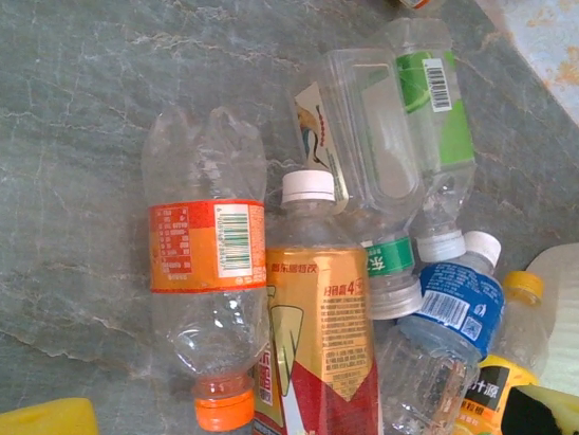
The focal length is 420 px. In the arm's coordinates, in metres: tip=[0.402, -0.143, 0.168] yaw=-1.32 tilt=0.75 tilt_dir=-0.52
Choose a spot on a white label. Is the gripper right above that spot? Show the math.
White label: pixel (437, 85)
Where the gripper would land: (162, 345)
Gap right in the picture ≈ 0.166 m
Gap up in the picture ≈ 0.153 m
Picture right, in the arm's axes = (cos(yaw), sin(yaw)) = (cos(-1.32), sin(-1.32)) = (0.248, -0.969)
Picture up, in the arm's axes = (-sin(yaw), cos(yaw)) = (0.969, 0.248)
Move = gap right × picture right + gap up × picture up = 0.166 × (0.248, -0.969) + 0.153 × (0.969, 0.248) = (0.189, -0.123) m
Goal = tip + move = (0.402, -0.143) + (0.189, -0.123) = (0.591, -0.266) m
Length of the move = √(0.189² + (-0.123)²) = 0.225 m
Lined up (within 0.02 m)? 0.225 ≥ 0.02, so no
